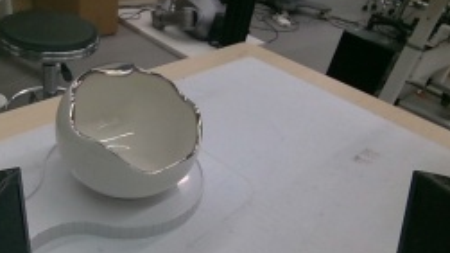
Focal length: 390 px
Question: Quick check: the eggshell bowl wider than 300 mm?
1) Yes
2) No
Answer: 2

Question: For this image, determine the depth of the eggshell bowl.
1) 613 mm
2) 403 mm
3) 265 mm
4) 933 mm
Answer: 2

